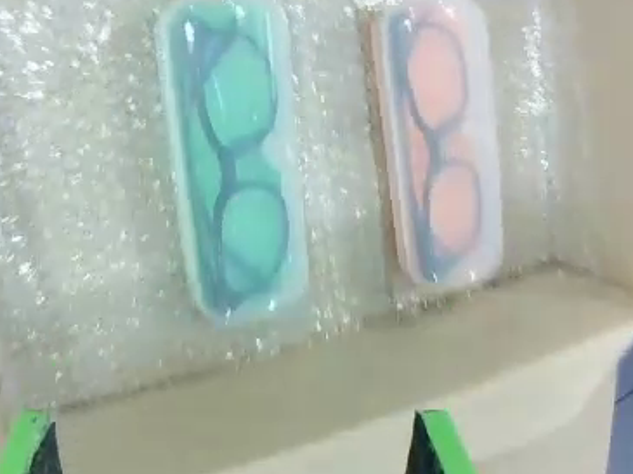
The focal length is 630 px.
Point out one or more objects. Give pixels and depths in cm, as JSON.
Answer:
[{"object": "pale pink case", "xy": [439, 160], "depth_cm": 33.0}, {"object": "mint green case", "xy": [234, 160], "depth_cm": 29.2}]

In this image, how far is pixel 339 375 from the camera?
0.319 m

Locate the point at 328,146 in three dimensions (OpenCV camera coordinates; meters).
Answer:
(0.007, -0.048, 0.332)

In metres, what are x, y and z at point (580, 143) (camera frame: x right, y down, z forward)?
(0.161, -0.058, 0.360)

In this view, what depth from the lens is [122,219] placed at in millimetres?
305

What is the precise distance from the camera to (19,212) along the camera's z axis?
0.284 m

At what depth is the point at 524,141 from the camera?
36.5cm

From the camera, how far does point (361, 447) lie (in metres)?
0.283

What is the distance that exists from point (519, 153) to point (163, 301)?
8.82 inches

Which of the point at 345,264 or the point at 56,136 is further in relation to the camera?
the point at 345,264

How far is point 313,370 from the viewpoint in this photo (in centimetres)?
32.6

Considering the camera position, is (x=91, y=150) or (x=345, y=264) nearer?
(x=91, y=150)

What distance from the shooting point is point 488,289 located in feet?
1.258

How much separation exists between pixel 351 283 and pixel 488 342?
0.276ft

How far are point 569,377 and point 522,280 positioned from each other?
0.075m

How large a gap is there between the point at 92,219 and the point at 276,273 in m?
0.097

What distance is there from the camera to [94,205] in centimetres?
29.8

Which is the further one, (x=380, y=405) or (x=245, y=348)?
(x=245, y=348)
